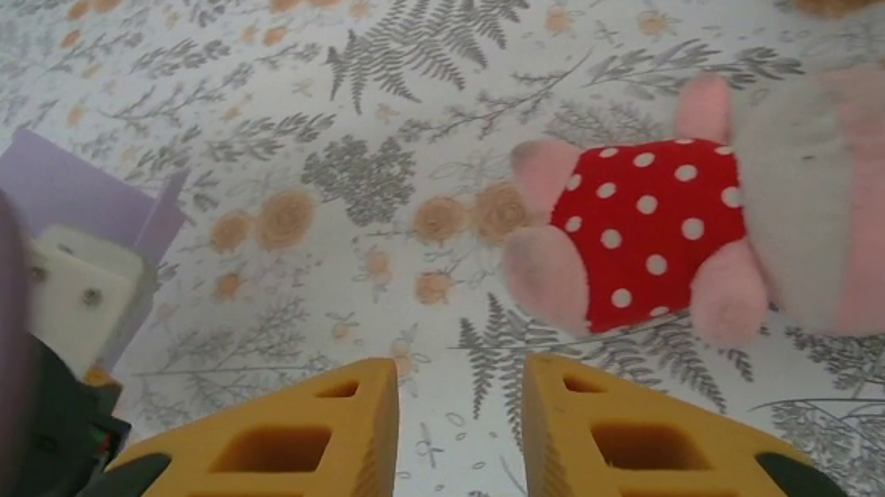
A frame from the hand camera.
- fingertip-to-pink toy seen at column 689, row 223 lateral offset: Right: 8.9 cm.
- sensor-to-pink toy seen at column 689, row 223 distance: 23.5 cm.
